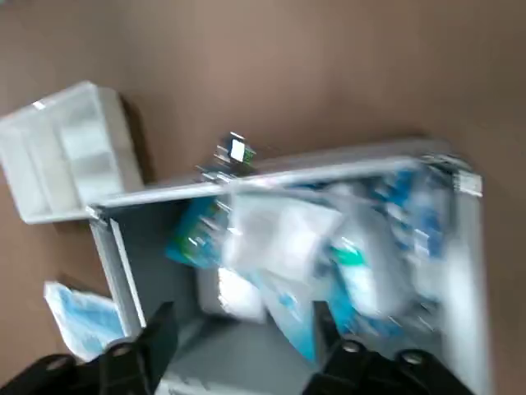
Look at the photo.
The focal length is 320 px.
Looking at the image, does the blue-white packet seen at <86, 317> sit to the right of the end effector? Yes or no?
No.

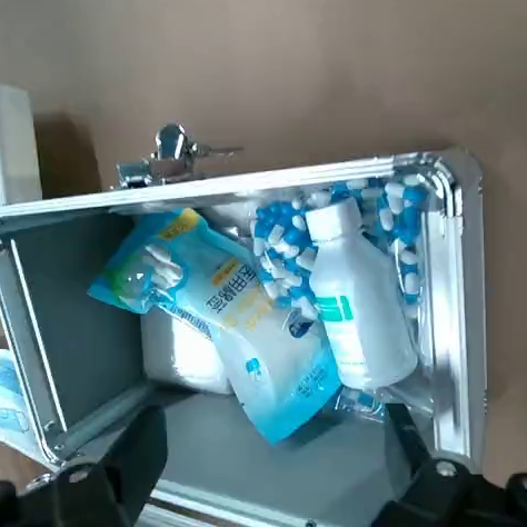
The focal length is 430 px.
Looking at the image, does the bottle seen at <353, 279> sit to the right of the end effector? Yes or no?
Yes.

